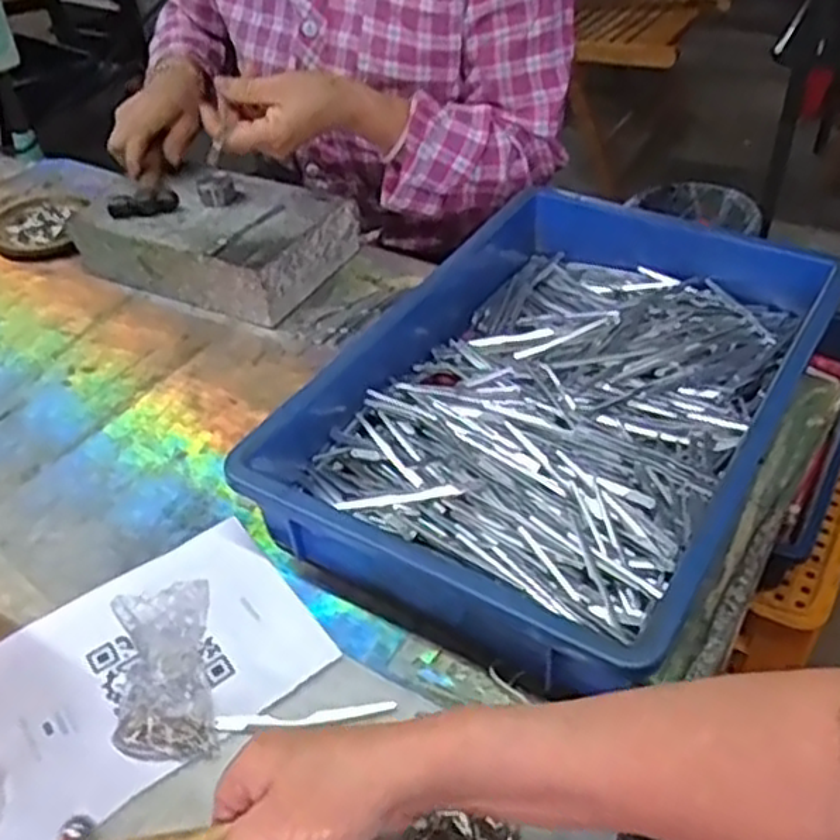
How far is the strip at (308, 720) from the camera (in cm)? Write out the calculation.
Endpoints: (214, 726), (395, 709)
True size ~ 10.5 cm
Apparent size = sqrt((395 - 214)**2 + (726 - 709)**2) = 182 px
Focal length ~ 880 px
Distance = focal length * true size / apparent size = 880 * 10.5 / 182 = 50.8 cm
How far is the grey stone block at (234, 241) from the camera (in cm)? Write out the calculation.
Endpoints: (83, 209), (334, 274)
True size ~ 25.5 cm
Apparent size = sqrt((334 - 83)**2 + (274 - 209)**2) = 259 px
Distance = focal length * true size / apparent size = 880 * 25.5 / 259 = 86.6 cm
